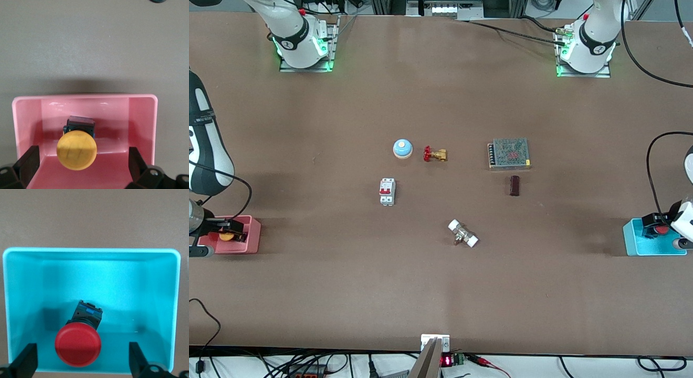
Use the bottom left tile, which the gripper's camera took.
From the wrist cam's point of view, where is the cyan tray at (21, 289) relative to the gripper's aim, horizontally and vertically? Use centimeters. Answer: 5.8 cm to the left, then 5.5 cm up
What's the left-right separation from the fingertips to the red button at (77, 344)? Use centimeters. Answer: 0.3 cm to the left
